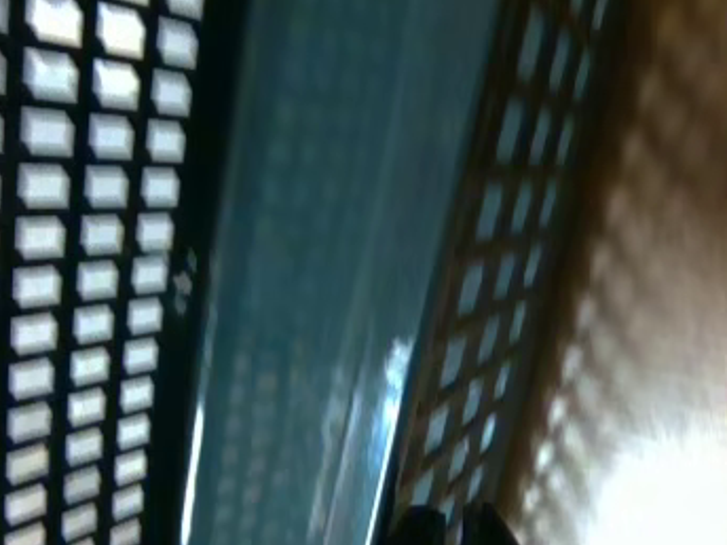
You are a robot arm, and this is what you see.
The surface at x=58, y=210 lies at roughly nineteen centimetres from the camera.
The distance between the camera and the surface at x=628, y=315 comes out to fourteen centimetres.
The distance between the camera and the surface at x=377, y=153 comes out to eighteen centimetres.
